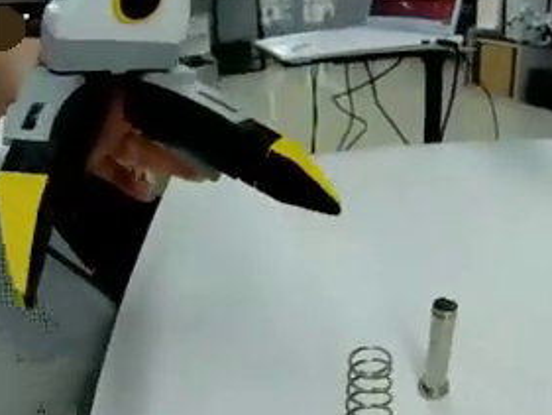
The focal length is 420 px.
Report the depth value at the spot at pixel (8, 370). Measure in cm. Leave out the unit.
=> 19.8
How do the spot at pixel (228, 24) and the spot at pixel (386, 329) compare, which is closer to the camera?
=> spot at pixel (386, 329)
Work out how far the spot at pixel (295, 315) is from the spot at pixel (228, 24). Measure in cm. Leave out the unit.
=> 562.9
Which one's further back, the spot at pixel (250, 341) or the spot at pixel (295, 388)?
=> spot at pixel (250, 341)
